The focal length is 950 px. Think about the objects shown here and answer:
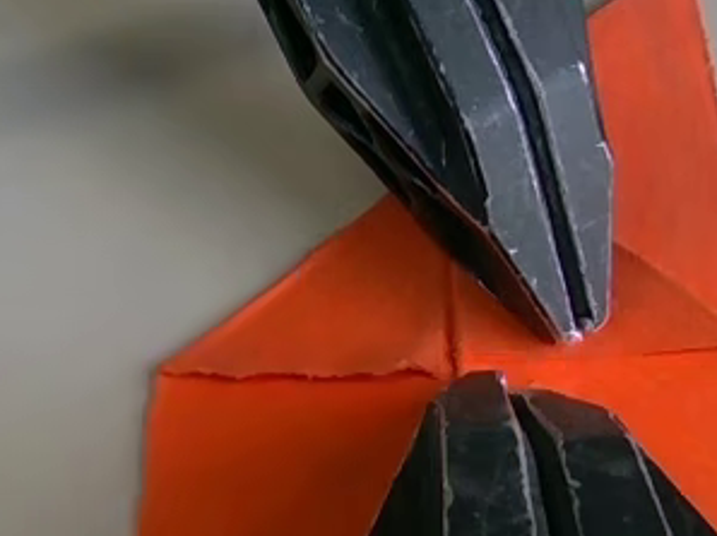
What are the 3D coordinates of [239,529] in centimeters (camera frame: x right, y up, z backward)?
(-1.3, -2.9, -10.6)

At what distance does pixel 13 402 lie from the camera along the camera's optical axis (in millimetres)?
118

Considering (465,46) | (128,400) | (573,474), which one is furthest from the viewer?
(128,400)

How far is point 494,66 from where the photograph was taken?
3.77 inches

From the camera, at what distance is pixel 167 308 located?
0.402 feet

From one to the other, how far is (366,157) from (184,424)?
0.038 metres

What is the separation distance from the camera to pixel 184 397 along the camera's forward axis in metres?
0.115

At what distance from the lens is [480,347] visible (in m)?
0.113

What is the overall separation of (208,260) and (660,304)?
0.058 m

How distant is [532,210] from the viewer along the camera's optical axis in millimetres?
100

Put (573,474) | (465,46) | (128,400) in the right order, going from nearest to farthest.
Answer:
(573,474)
(465,46)
(128,400)

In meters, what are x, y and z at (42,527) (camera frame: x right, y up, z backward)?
(-0.036, -0.030, -0.110)

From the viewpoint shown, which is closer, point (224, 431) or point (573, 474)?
point (573, 474)

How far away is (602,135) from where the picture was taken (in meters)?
0.101

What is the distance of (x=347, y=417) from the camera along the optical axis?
0.111 m

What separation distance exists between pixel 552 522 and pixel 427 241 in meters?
0.056

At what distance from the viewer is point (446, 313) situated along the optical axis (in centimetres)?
11.6

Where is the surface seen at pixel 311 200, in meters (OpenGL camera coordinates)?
(-0.006, 0.009, -0.127)

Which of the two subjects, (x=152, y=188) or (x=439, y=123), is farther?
(x=152, y=188)

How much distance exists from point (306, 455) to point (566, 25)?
0.183 feet

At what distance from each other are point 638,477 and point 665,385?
3.7 centimetres

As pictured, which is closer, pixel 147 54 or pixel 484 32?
pixel 484 32
